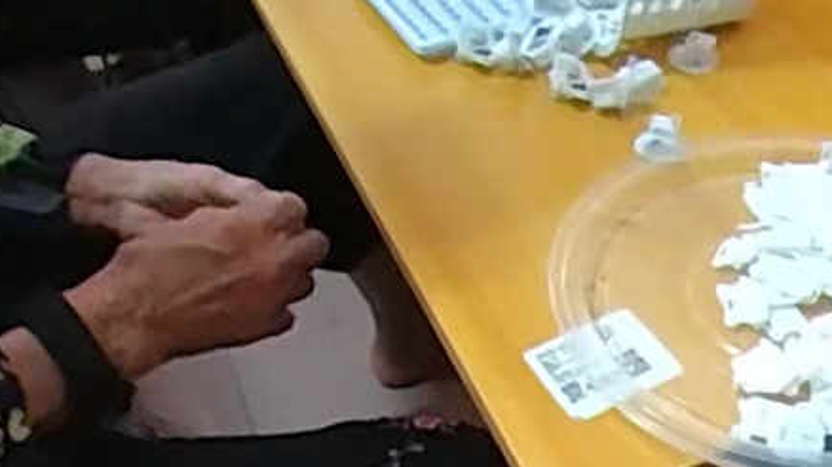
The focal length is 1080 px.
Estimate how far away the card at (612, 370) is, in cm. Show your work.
Opposite edges: (547, 391), (658, 338)
Real span ≈ 5.7 cm
Apparent span = √((658 - 547)² + (391 - 338)²) = 123 px
Depth = focal length × real span / apparent span = 1080 × 5.7 / 123 = 50.0 cm
